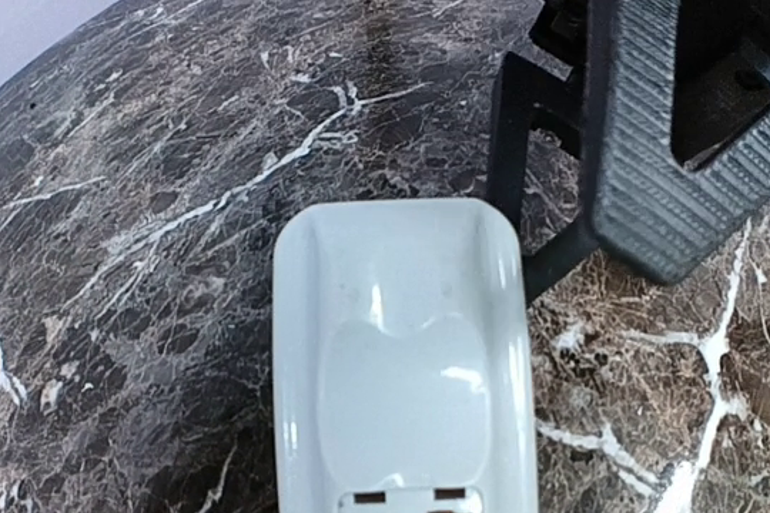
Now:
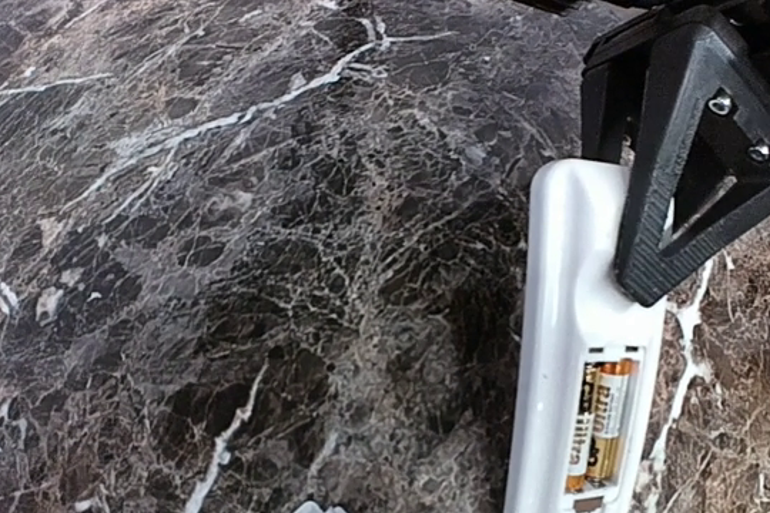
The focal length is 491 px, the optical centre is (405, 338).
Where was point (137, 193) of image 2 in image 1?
[124, 287]
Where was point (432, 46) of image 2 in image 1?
[405, 101]
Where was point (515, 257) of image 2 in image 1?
hidden
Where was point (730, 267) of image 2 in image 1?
[762, 280]
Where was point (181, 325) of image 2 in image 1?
[160, 411]
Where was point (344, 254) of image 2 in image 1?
hidden
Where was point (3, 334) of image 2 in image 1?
[14, 422]
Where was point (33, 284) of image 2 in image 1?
[38, 377]
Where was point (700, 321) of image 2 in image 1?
[729, 349]
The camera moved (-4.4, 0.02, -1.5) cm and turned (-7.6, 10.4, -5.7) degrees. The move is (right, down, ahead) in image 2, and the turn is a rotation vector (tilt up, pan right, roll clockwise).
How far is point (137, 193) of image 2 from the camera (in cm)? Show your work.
Same point in image 1: (124, 287)
Lens distortion: too large to triangulate
Depth by eye: about 18.5 cm
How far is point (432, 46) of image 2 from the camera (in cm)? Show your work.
Same point in image 1: (405, 101)
Lens distortion: too large to triangulate
Depth by eye: about 24.2 cm
